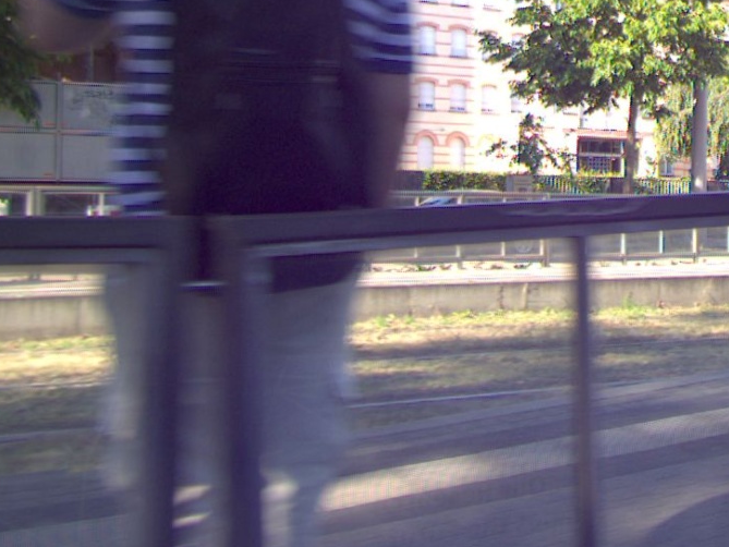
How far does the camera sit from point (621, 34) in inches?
919

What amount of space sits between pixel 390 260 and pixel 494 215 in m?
0.20

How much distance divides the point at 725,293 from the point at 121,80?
1134 cm

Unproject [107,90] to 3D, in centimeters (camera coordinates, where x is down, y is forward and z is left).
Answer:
(-28, 183, 40)

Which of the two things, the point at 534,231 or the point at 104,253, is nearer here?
the point at 104,253

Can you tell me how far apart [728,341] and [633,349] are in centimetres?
95

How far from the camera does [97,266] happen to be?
1.58 meters

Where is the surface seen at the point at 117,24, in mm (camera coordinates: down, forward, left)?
(-382, 1803, 378)

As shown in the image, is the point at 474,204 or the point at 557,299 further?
the point at 557,299

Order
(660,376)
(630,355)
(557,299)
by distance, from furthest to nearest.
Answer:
(630,355) → (660,376) → (557,299)

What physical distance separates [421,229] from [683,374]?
5.95 metres

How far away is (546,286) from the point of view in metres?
1.94

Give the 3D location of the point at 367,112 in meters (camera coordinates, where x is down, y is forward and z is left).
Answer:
(-0.25, 1.78, -0.01)

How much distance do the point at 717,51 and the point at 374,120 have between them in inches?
1014

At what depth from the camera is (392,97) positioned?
1961 millimetres

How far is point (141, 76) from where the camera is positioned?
6.06ft

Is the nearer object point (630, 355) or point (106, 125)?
point (106, 125)

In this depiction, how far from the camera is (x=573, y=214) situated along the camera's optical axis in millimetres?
1811

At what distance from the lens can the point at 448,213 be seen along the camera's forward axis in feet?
5.86

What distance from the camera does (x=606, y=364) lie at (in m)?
7.78

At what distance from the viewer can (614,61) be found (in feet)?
77.6

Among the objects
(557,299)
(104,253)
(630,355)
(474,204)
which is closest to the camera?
(104,253)

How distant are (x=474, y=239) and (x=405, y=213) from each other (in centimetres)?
12
